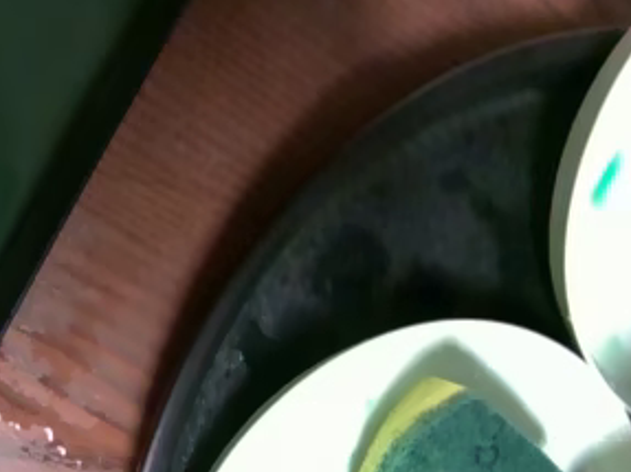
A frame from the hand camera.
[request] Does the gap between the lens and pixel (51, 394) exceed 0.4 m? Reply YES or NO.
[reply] NO
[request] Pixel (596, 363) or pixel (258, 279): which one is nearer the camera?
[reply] Pixel (258, 279)
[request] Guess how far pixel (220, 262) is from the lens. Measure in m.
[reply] 0.219 m
